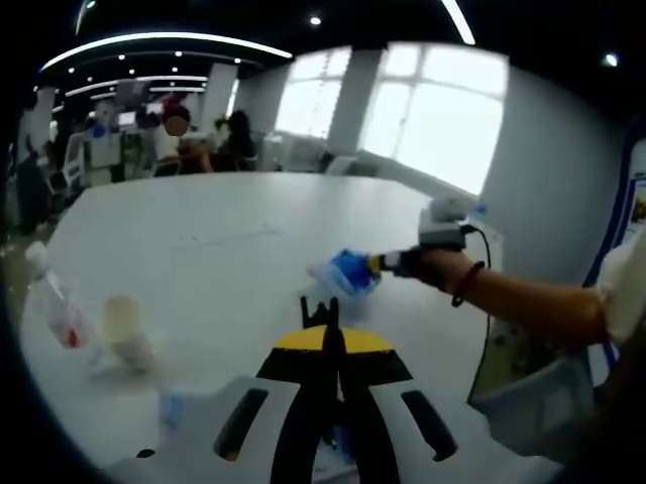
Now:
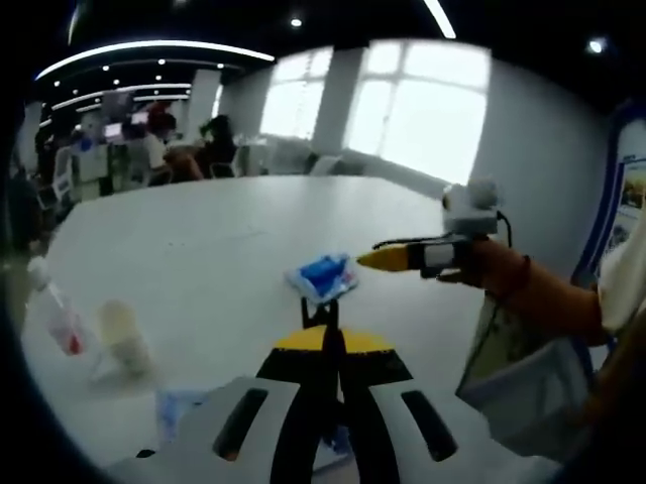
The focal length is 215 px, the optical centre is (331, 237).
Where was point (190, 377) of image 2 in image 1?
[195, 377]
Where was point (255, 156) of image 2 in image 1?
[270, 153]
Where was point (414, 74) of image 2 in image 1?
[432, 78]
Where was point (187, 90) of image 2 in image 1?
[203, 83]
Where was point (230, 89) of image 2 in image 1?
[246, 84]
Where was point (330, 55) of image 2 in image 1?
[348, 56]
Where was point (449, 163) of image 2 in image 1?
[463, 170]
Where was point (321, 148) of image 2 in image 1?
[336, 148]
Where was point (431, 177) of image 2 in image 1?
[443, 183]
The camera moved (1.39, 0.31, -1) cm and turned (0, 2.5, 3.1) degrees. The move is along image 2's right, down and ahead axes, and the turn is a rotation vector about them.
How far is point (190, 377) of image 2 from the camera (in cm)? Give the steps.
In image 1: (195, 377)
Lens distortion: too large to triangulate
Estimated depth ~ 18.2 cm
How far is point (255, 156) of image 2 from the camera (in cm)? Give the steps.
In image 1: (270, 153)
Lens distortion: too large to triangulate
Estimated depth ~ 287.9 cm
